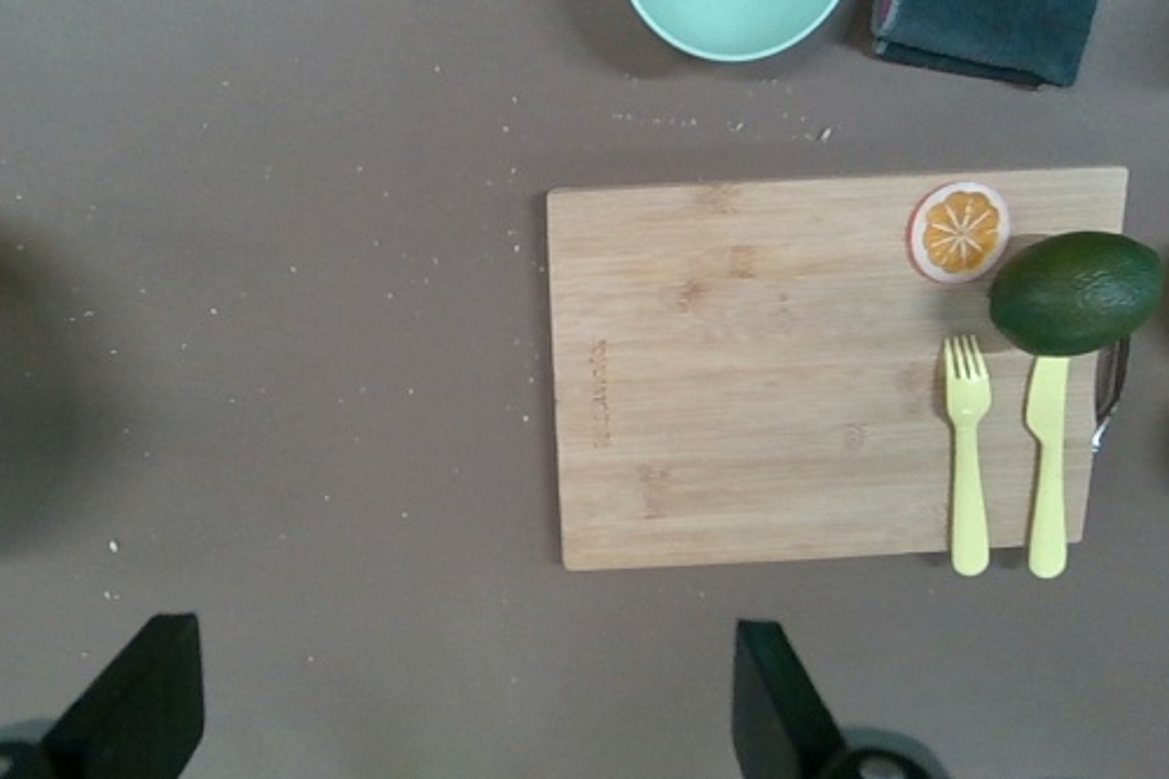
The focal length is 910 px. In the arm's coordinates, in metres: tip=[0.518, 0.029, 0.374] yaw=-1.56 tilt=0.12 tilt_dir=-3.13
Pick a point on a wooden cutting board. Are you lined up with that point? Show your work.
Wooden cutting board: at (746, 331)
Spot straight below the gripper: (511, 262)
Gap right in the image ~ 0.137 m
Gap up in the image ~ -0.038 m
Image right, in the arm's axes = (cos(yaw), sin(yaw)) = (cos(-1.56), sin(-1.56)) = (0.011, -1.000)
Image up, in the arm's axes = (-sin(yaw), cos(yaw)) = (1.000, 0.011)
Move = gap right * image right + gap up * image up = 0.137 * (0.011, -1.000) + (-0.038) * (1.000, 0.011) = (-0.036, -0.137) m
Goal = tip + move = (0.518, 0.029) + (-0.036, -0.137) = (0.482, -0.108) m
Length of the move = sqrt((-0.036)**2 + (-0.137)**2) = 0.142 m
Lined up (within 0.02 m)? 0.142 >= 0.02, so no
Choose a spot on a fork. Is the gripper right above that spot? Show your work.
Fork: at (969, 396)
Spot straight below the gripper: (511, 262)
Gap right in the image ~ 0.266 m
Gap up in the image ~ -0.078 m
Image right, in the arm's axes = (cos(yaw), sin(yaw)) = (cos(-1.56), sin(-1.56)) = (0.011, -1.000)
Image up, in the arm's axes = (-sin(yaw), cos(yaw)) = (1.000, 0.011)
Move = gap right * image right + gap up * image up = 0.266 * (0.011, -1.000) + (-0.078) * (1.000, 0.011) = (-0.075, -0.267) m
Goal = tip + move = (0.518, 0.029) + (-0.075, -0.267) = (0.443, -0.238) m
Length of the move = sqrt((-0.075)**2 + (-0.267)**2) = 0.277 m
Lined up (within 0.02 m)? 0.277 >= 0.02, so no
